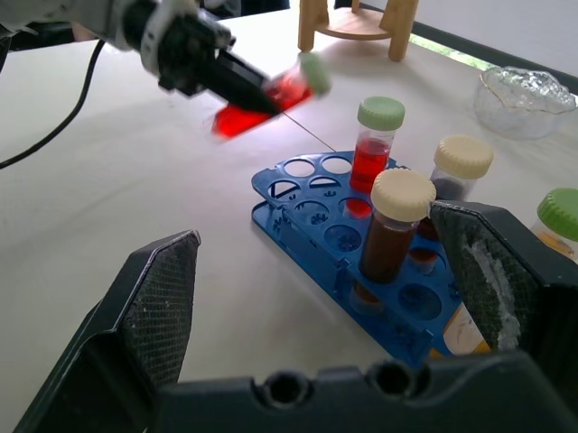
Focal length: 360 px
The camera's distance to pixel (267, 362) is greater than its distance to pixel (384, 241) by 3.5 cm.
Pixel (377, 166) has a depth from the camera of 26.9 cm.
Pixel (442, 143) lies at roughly 22.3 cm from the camera.
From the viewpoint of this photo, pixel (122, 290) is 6.7 cm away.
